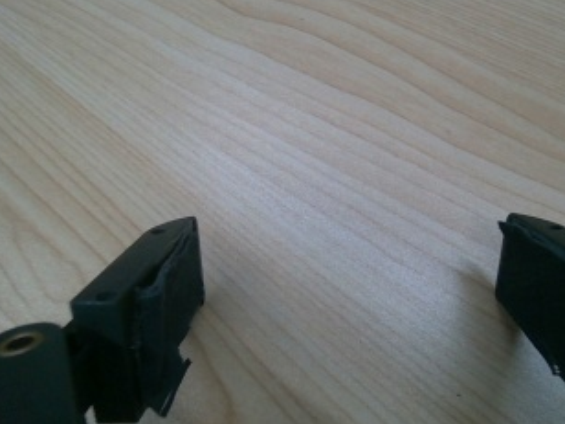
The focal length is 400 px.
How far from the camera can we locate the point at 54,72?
151mm

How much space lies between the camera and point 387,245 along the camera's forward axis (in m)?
0.108

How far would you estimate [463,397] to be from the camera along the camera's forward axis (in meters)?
0.089

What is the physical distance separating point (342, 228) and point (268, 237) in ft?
0.068

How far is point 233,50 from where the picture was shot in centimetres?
15.1

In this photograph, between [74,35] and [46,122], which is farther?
[74,35]

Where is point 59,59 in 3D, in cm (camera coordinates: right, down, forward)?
(-8.2, -5.7, 15.5)

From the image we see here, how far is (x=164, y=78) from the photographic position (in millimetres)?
146

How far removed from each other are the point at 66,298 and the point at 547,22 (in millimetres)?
191

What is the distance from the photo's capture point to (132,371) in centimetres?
6.4

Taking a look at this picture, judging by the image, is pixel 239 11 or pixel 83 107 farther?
pixel 239 11

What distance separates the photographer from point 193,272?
0.279 ft

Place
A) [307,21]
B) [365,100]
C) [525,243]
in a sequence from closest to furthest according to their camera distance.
[525,243], [365,100], [307,21]

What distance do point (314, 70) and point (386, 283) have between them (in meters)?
0.081

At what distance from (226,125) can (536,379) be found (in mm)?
112

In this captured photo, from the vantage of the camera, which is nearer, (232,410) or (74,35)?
(232,410)

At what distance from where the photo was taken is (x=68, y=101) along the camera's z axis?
0.143 meters

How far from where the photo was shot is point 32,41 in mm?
161

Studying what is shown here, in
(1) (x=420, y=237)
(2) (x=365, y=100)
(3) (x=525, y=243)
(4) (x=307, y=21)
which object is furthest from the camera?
(4) (x=307, y=21)

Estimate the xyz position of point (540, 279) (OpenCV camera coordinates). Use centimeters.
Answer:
(4.8, 1.3, 7.1)

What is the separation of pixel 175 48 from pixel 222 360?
115mm

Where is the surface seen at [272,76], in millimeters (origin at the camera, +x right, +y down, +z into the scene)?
(-3, -48, 143)
